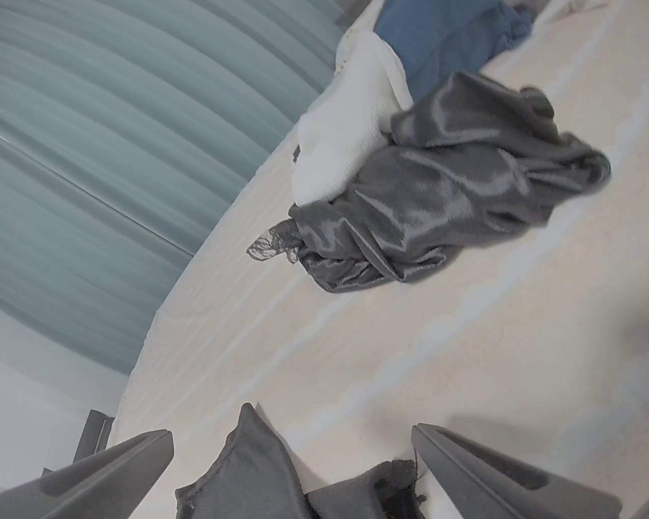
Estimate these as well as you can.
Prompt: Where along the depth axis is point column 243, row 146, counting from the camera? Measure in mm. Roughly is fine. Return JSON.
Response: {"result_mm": 1358}

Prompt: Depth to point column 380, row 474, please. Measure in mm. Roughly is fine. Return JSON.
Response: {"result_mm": 93}

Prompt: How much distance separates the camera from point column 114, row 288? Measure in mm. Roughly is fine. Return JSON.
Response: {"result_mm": 1549}

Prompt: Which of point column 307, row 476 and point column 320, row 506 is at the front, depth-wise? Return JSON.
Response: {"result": "point column 320, row 506"}

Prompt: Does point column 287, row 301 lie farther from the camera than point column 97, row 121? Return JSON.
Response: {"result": false}

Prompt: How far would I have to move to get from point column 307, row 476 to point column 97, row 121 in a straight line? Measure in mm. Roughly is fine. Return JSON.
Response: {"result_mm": 1788}

